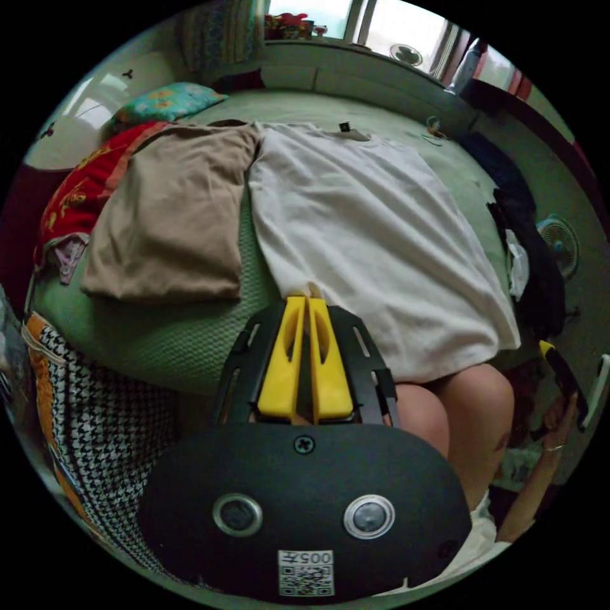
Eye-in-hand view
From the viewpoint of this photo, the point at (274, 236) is 22 centimetres away.
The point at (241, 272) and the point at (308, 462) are 19 centimetres apart.
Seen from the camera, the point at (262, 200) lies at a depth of 23 centimetres.
